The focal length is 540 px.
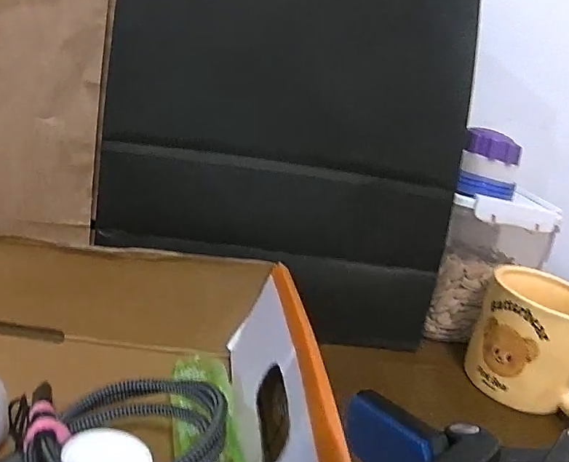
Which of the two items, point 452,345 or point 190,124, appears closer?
point 190,124

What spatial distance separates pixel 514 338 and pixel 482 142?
0.144 m

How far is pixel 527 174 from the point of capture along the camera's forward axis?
1.671 feet

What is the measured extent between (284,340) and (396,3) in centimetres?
23.6

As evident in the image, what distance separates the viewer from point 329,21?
0.344 metres

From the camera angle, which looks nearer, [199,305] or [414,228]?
[199,305]

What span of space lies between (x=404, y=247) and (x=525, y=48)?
0.257m

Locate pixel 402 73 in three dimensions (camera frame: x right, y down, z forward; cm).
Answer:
(8.3, -10.7, 35.5)

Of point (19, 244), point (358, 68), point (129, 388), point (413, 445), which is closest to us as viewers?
point (413, 445)

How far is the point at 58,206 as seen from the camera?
396mm

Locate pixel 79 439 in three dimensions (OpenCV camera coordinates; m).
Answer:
(-0.088, 0.092, 0.214)

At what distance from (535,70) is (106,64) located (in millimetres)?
398

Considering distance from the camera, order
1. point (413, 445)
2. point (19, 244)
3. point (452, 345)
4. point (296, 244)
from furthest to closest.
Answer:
point (452, 345) → point (296, 244) → point (19, 244) → point (413, 445)

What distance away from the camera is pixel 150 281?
328mm

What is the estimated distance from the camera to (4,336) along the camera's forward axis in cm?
31.7

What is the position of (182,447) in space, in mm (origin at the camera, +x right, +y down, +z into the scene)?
(-44, 97, 226)

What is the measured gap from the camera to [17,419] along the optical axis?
0.734ft

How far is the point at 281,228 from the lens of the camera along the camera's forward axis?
378 mm

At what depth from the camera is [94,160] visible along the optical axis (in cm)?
40.2

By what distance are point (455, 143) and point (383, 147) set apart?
0.053 metres

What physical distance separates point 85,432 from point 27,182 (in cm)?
24.0

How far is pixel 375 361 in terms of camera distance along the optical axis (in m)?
0.383

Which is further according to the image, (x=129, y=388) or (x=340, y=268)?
(x=340, y=268)
